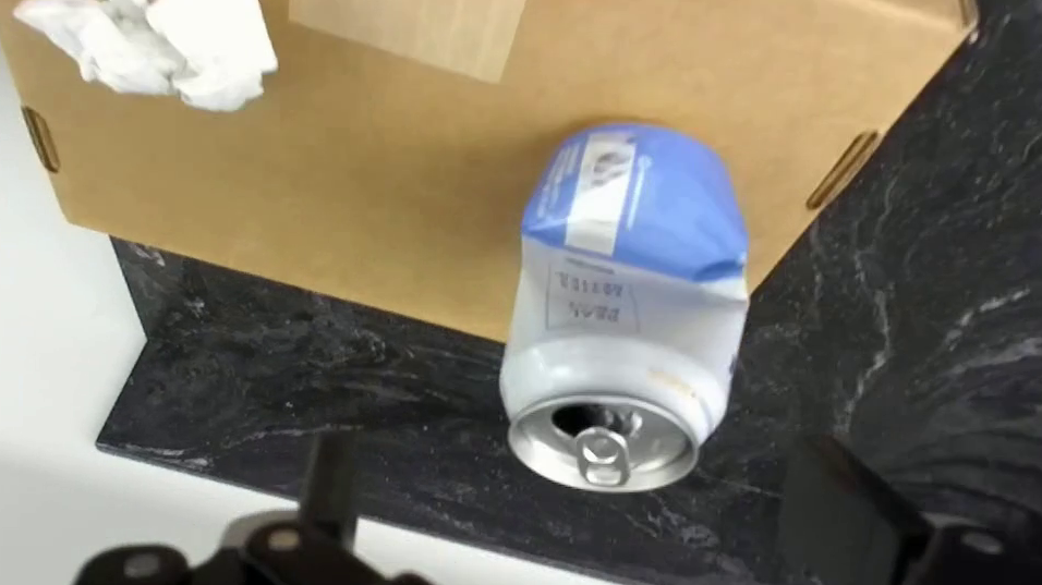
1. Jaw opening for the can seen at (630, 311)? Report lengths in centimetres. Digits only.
7
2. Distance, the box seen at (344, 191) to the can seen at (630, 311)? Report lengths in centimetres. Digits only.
15
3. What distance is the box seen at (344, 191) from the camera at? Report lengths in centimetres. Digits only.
33
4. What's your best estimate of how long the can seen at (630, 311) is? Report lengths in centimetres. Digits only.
12
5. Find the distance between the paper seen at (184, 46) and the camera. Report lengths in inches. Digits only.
10
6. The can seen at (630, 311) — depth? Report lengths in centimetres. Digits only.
23
